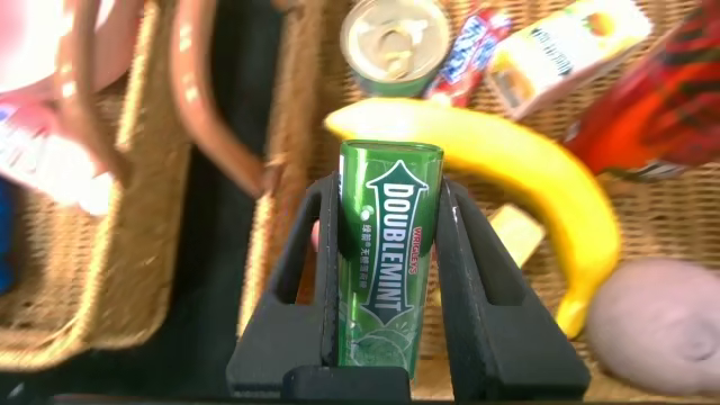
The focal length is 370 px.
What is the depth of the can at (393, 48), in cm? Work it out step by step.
Actual size ≈ 6.7 cm
Opposite edges: (341, 48), (449, 48)
Apparent size = 449 − 341 = 108 px
Distance from the camera = focal length × actual size / apparent size = 370 × 6.7 / 108 = 23.0 cm
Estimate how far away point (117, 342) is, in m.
0.218
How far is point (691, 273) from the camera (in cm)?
17.4
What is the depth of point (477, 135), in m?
0.198
